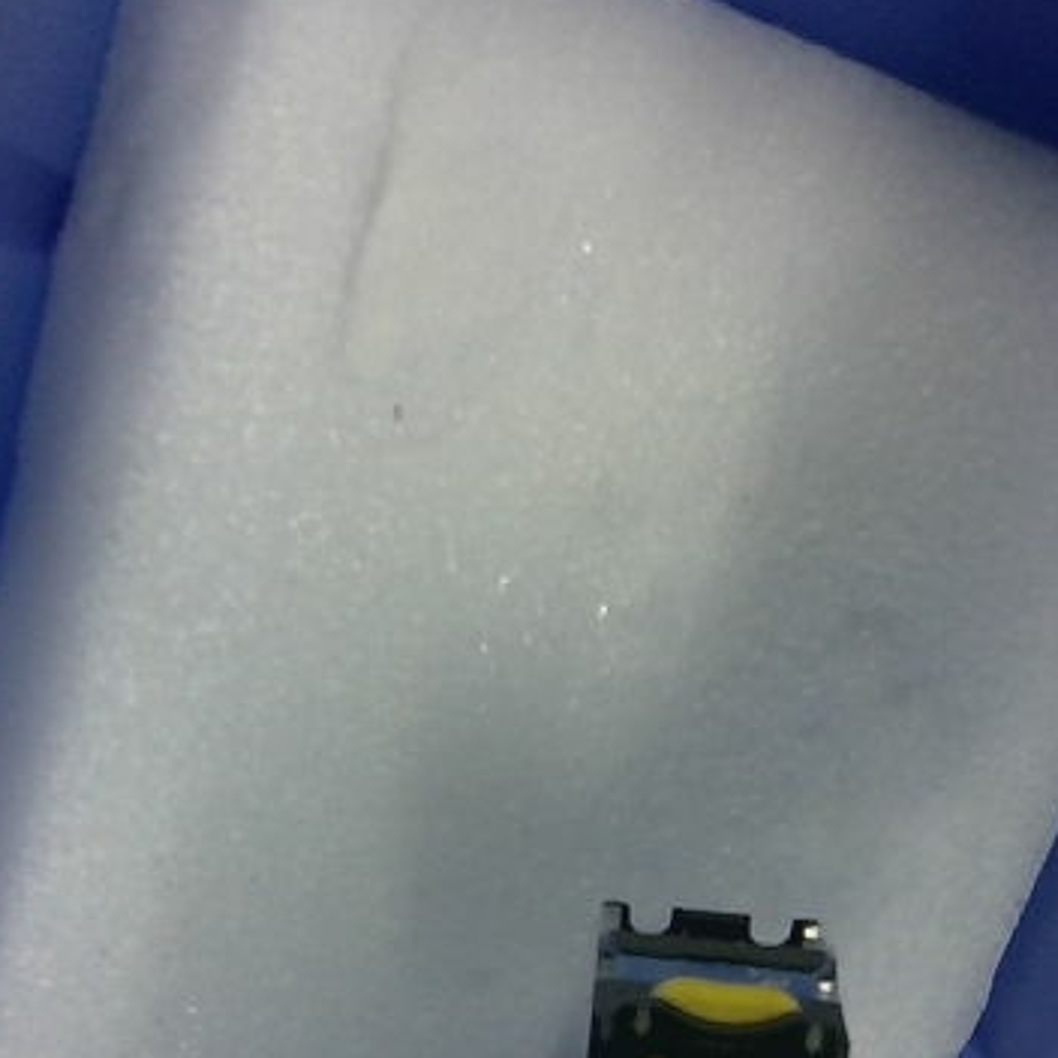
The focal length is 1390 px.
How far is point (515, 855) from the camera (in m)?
0.215
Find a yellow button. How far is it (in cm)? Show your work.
Pixel: (716, 1002)
Opposite edges: (653, 994), (799, 1012)
Size in the image = √((799 - 653)² + (1012 - 994)²) = 147 px
Physical size ≈ 1.6 cm
Distance from the camera = focal length · physical size / size in the image = 1390 · 1.6 / 147 = 15.1 cm
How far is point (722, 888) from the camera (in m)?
0.220
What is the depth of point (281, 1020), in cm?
21.7
